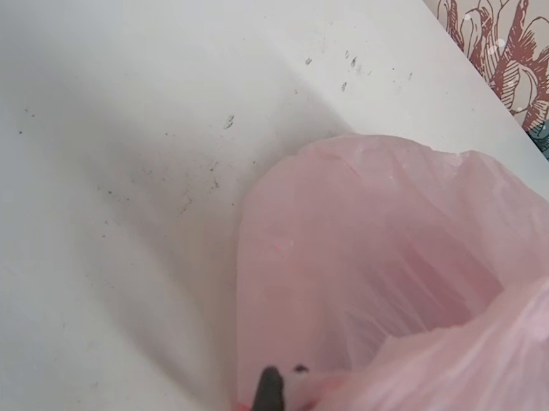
(1) Estimate the distance that separates point 149,354 and point 239,158. [millimeters] A rough figure will do. Digits only.
Solution: 117
(2) Estimate the distance that separates point 183,121 and point 78,239. [millimeters] A rough figure will do. Digits only.
Solution: 89
(3) Estimate the distance that separates point 171,57 and point 142,72. [millimeters] A rough figure will do. Digits only.
Solution: 25
(4) Tell me the distance from the viewpoint to point 171,57. [millimeters] A rough figure will do. Digits only.
Solution: 262
(5) i need the depth for point 78,239
[millimeters] A rough figure will do. Digits only.
Solution: 201
(6) Along the viewing direction, how far away is point 142,72 in millimeters? A rough figure will do. Digits only.
Solution: 246
(7) Compare the depth of point 258,57 and point 149,354. Which is farther?
Solution: point 258,57
(8) How far off is point 183,121 from whoever took this picture in millimeters? A rough figure will do. Digits only.
Solution: 253
